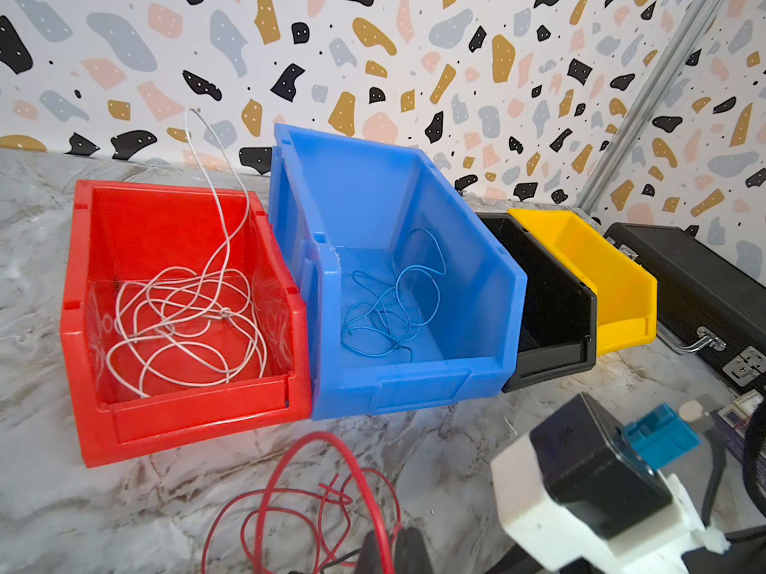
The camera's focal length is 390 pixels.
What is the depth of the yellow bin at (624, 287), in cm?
45.5
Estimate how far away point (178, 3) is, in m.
0.391
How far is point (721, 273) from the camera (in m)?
0.555
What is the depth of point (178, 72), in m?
0.427
